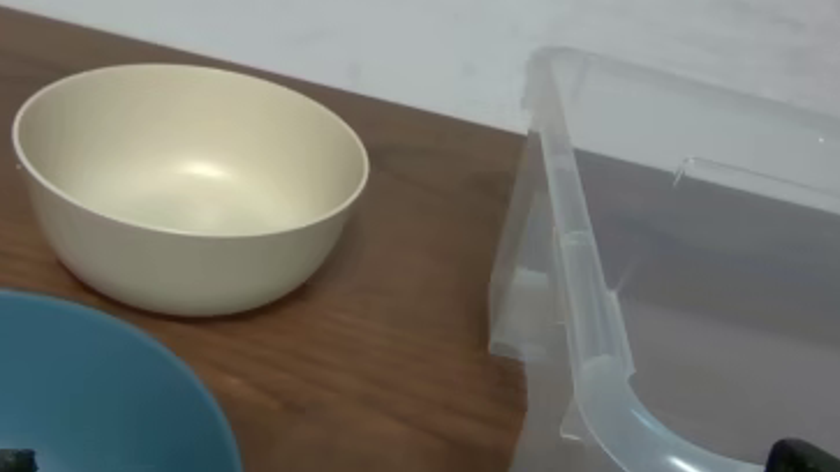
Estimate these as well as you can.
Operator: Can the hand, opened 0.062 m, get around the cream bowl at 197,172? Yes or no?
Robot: No.
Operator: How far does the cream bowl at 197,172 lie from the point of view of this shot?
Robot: 17.3 in.
